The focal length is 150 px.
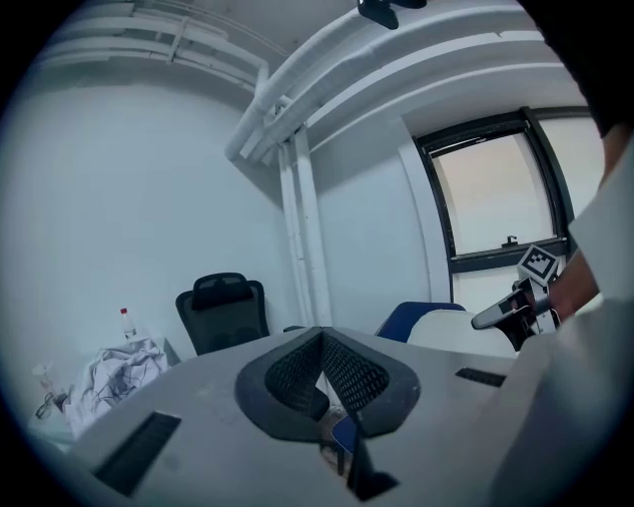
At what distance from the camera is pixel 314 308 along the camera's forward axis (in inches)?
34.58

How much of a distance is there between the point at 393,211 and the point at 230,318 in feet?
3.502

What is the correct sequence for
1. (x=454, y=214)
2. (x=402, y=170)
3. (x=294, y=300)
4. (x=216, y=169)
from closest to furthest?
1. (x=402, y=170)
2. (x=454, y=214)
3. (x=216, y=169)
4. (x=294, y=300)

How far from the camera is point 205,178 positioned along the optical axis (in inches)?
33.00

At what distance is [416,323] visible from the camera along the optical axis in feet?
1.644

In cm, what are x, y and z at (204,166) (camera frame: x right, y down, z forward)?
(-78.4, -60.7, 83.2)

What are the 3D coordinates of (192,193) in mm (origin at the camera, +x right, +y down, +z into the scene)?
(-789, -380, 769)

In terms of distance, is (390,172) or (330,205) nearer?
(390,172)

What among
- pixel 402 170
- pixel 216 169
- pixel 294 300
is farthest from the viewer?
pixel 294 300

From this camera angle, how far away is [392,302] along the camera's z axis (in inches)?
30.32

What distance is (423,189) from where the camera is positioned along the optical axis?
62.0cm

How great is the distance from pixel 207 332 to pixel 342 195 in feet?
3.686

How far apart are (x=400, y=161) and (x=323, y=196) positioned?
551mm

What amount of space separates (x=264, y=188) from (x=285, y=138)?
44.8 cm

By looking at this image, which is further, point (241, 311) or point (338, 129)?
point (338, 129)

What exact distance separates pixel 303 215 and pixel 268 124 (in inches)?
28.88

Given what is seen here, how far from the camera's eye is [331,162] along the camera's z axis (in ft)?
3.209

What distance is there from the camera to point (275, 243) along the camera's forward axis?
119.8cm

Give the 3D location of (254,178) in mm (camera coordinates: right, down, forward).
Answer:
(-516, -622, 1135)

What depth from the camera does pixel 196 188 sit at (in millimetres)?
790

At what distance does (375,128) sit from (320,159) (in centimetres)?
45.0

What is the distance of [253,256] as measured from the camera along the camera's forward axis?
1047mm

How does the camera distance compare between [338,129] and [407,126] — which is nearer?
[407,126]
